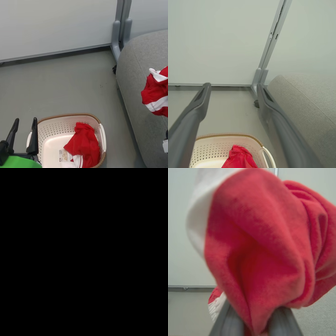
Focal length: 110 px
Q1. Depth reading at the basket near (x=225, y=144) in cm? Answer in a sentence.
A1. The camera depth at the basket near (x=225, y=144) is 47.0 cm.

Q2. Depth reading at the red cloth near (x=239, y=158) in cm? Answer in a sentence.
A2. The camera depth at the red cloth near (x=239, y=158) is 46.8 cm.

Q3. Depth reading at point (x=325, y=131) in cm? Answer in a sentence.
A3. The camera depth at point (x=325, y=131) is 41.9 cm.

